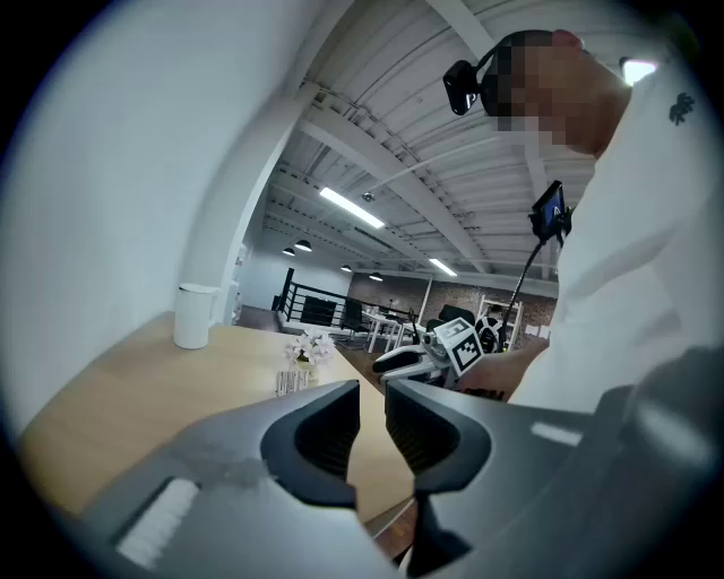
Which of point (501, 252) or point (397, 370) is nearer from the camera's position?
point (397, 370)

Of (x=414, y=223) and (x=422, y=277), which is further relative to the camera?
(x=422, y=277)

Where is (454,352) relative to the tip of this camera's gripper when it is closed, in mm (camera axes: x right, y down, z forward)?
(142, 49, 153)

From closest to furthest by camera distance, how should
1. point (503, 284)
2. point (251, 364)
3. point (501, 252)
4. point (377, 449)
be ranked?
1. point (377, 449)
2. point (251, 364)
3. point (501, 252)
4. point (503, 284)

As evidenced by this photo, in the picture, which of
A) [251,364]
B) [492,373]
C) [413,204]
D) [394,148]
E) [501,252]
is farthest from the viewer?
[501,252]

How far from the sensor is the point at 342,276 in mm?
4753

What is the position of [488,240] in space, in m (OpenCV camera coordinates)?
(2.524, -1.072, 3.012)

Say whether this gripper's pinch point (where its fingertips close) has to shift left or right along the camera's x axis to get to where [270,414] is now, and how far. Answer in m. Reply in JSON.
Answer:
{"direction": "left", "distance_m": 0.050}

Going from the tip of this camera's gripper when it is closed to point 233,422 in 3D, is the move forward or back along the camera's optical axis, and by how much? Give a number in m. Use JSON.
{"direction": "back", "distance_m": 0.060}

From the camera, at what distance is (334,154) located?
2048mm

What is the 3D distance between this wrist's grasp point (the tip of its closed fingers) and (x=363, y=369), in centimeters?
262.7

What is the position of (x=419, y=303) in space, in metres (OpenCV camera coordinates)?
(1.439, 0.311, 4.476)

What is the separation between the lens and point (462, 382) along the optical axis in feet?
0.945

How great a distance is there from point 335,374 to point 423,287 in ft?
13.911

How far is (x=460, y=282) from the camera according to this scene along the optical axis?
4290 millimetres

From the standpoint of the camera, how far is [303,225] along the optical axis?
4171 mm

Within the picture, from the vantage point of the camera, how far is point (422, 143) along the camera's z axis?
5.046 ft

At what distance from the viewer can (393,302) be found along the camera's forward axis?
4.669 metres

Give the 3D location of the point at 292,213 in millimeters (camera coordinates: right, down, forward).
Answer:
(-1944, -2105, 4110)

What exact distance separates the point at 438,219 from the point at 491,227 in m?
1.131

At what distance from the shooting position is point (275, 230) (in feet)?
13.839

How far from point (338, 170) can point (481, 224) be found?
2635mm

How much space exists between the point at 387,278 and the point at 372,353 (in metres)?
2.273

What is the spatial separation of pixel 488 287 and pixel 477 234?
174.2 centimetres

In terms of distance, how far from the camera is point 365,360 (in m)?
2.876

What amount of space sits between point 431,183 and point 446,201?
0.457 meters

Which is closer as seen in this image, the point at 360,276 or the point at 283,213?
the point at 283,213
